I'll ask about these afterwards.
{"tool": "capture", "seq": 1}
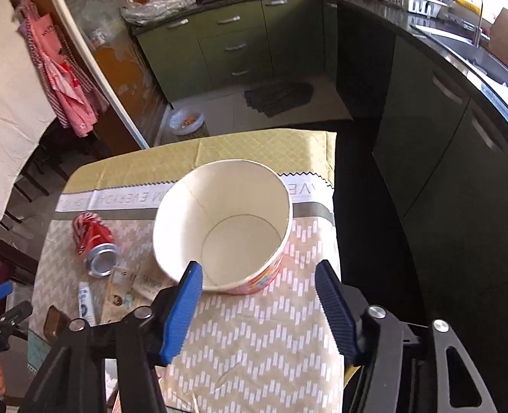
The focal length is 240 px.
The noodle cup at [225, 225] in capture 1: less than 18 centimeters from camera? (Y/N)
N
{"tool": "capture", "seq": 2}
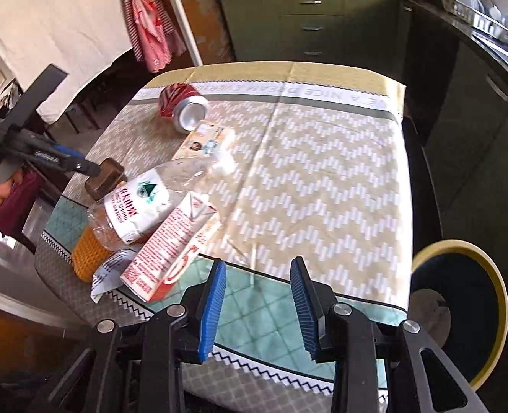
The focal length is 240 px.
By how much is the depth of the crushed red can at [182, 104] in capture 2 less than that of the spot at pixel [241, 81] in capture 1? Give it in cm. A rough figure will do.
134
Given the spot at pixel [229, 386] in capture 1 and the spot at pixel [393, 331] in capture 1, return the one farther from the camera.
spot at pixel [229, 386] in capture 1
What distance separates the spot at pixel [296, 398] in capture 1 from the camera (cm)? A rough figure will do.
21
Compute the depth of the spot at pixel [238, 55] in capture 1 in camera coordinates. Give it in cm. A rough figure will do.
145
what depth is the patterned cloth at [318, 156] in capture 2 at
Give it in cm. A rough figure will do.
29
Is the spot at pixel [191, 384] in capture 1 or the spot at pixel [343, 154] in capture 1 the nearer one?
spot at pixel [191, 384] in capture 1
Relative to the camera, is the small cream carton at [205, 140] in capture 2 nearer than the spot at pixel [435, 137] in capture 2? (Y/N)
Y
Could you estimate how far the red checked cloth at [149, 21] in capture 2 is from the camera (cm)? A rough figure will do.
91
